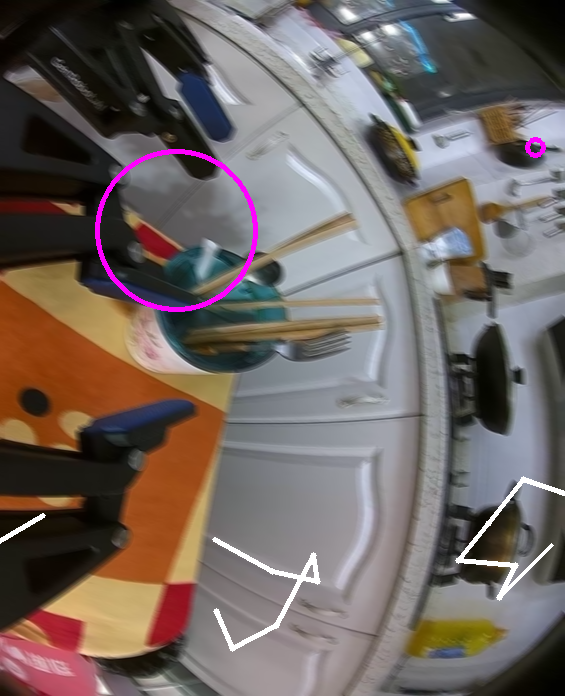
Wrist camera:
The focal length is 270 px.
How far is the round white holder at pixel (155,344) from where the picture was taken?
0.220 m
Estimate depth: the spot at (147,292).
0.089 m
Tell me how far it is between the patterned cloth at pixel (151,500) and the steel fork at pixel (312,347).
0.250 m
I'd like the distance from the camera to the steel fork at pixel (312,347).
0.233 m
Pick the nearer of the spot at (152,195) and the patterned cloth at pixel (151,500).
the patterned cloth at pixel (151,500)
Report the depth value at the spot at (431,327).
0.459 m
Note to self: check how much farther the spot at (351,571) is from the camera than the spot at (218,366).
0.125 m
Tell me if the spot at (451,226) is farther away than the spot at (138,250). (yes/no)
yes
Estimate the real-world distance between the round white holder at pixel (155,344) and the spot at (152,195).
0.655 m
